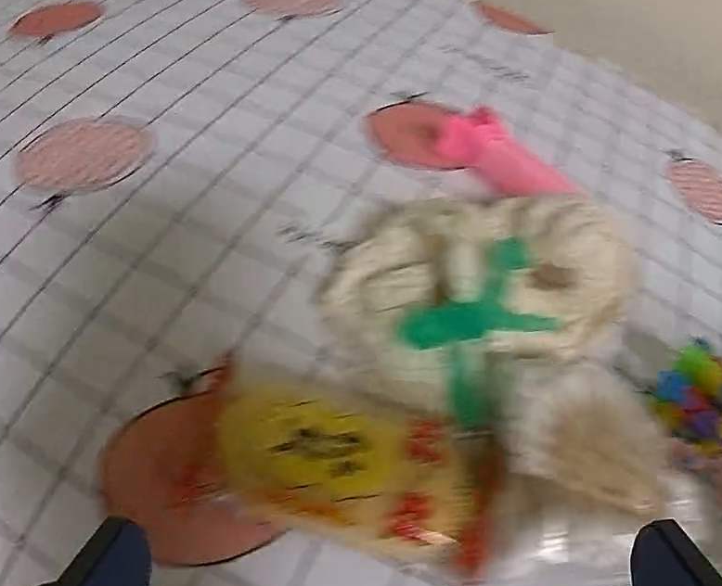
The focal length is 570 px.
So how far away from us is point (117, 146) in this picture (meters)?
around 0.291 m
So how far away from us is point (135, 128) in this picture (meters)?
around 0.301 m
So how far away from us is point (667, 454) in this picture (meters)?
around 0.161 m
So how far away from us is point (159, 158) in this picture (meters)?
around 0.287 m
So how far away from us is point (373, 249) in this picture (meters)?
around 0.244 m
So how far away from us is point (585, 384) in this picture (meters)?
around 0.174 m
